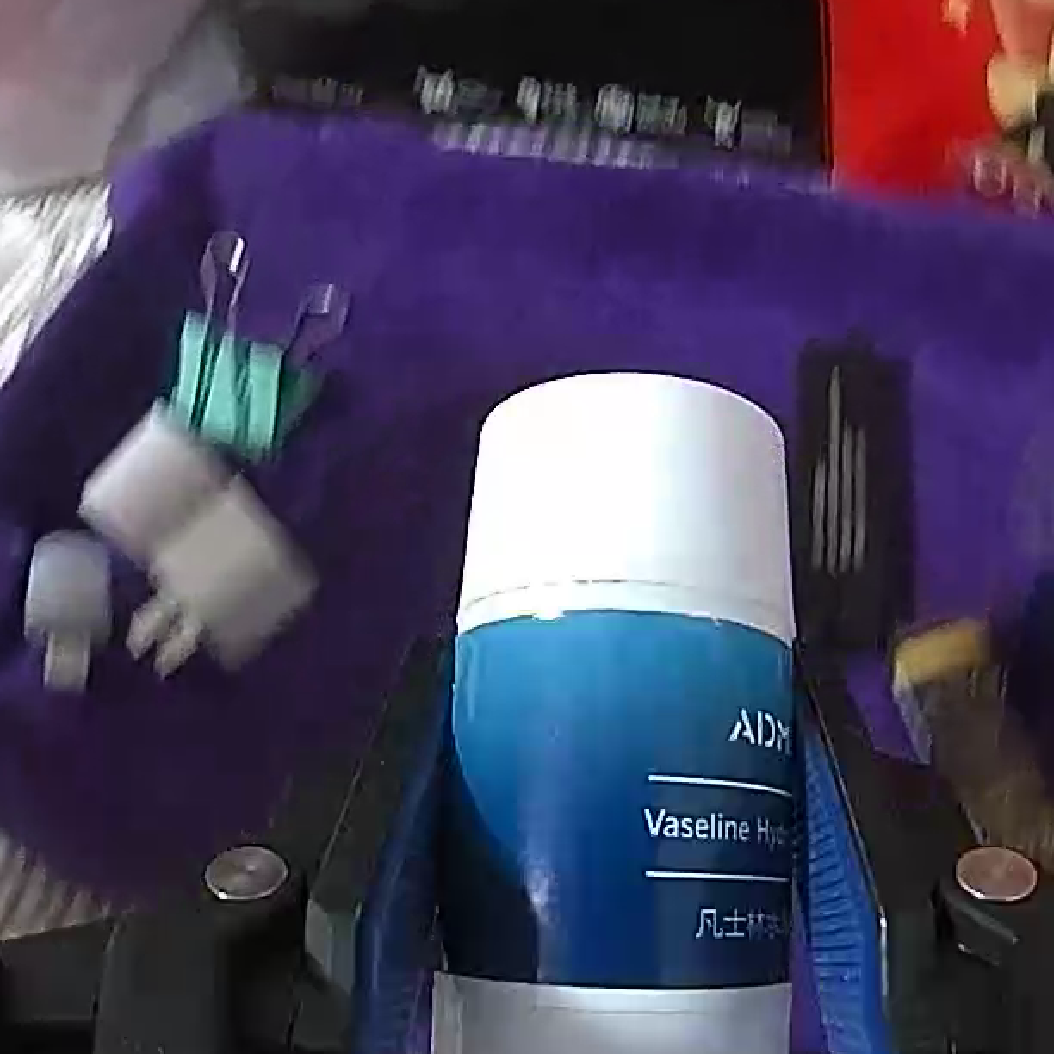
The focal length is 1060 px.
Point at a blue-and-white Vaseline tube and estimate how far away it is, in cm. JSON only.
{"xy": [622, 775], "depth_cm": 9.0}
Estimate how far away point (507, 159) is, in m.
0.281
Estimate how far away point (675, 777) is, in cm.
9.0
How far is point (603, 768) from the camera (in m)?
0.090
